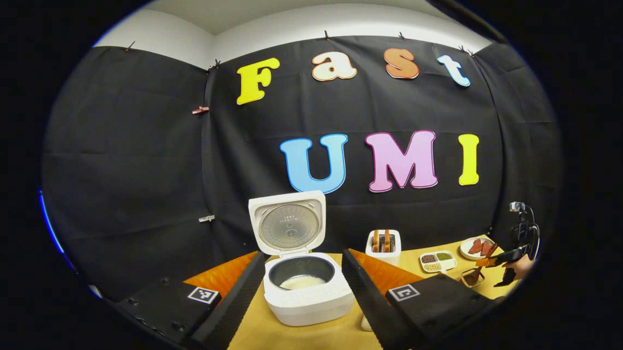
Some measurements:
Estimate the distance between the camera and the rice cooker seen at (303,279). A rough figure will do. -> approximately 526 millimetres
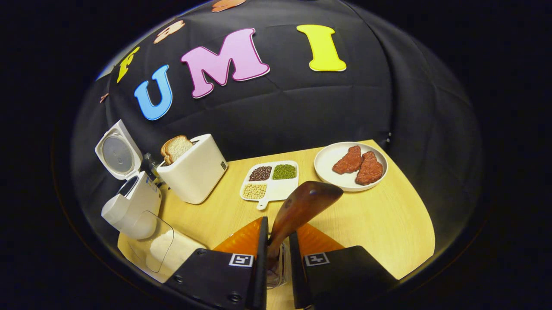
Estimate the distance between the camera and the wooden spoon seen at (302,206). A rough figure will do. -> approximately 75 millimetres
